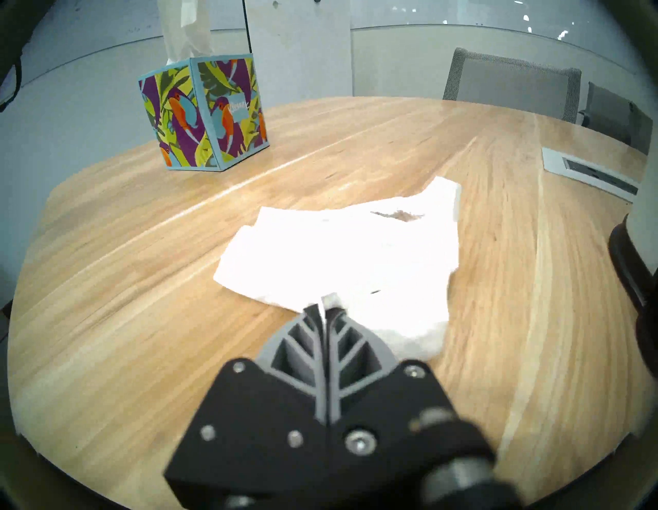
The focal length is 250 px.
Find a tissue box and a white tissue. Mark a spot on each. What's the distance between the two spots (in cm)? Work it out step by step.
Tissue box: at (202, 103), depth ≈ 25.5 cm
White tissue: at (387, 268), depth ≈ 13.3 cm
Offset across the image ≈ 24.0 cm
Depth offset = 25.5 − 13.3 = 12.2 cm
Straight-line distance = √(offset across the image² + depth offset²) = √(24.0² + 12.2²) = 26.9 cm
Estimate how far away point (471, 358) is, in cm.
9.7
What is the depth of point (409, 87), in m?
2.331
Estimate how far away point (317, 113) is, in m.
0.598
